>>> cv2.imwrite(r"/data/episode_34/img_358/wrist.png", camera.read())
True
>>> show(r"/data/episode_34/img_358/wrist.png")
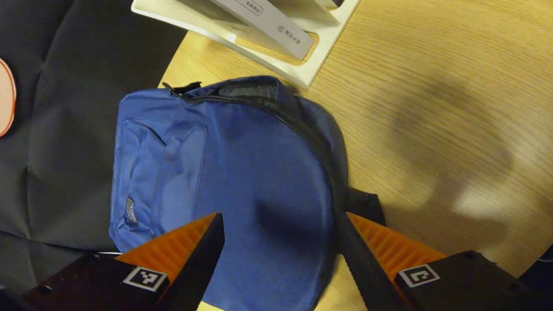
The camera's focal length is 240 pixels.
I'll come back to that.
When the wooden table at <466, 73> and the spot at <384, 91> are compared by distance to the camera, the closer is the wooden table at <466, 73>.
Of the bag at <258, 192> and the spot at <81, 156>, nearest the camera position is the bag at <258, 192>.
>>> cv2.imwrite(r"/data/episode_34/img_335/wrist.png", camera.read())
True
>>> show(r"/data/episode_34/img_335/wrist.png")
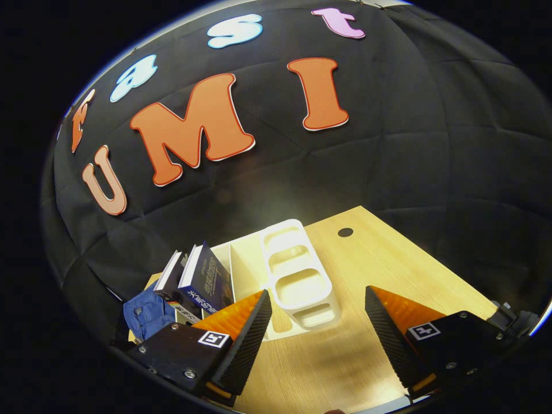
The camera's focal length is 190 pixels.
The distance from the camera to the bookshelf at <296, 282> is 12.3 inches.
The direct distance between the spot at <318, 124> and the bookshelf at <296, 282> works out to 20.2 inches.
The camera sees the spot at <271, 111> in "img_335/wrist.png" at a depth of 19.2 inches.
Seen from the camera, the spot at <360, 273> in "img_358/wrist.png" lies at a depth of 3.9 inches.
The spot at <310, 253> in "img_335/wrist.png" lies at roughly 13.5 inches from the camera.
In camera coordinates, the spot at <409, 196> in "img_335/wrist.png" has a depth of 24.7 inches.
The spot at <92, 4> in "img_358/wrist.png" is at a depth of 11.6 inches.
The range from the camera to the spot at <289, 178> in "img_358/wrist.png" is 7.7 inches.
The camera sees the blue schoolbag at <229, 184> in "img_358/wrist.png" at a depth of 9.2 inches.
